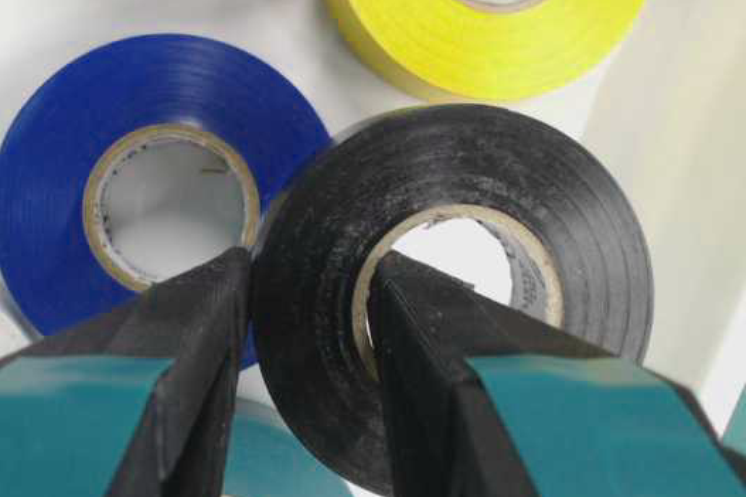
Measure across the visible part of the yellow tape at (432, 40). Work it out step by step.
Physical span ≈ 7.0 cm
Edges: (327, 2), (641, 2)
Span in the image = 641 − 327 = 314 px
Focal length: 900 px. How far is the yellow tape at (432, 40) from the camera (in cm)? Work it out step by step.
Depth = focal length × physical span ÷ span in the image = 900 × 7.0 ÷ 314 = 20.1 cm
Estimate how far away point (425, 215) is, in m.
0.129
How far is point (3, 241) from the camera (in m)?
0.190
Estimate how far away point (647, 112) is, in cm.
22.3
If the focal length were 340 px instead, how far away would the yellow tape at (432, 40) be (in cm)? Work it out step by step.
Depth = focal length × physical span ÷ span in the image = 340 × 7.0 ÷ 314 = 7.6 cm
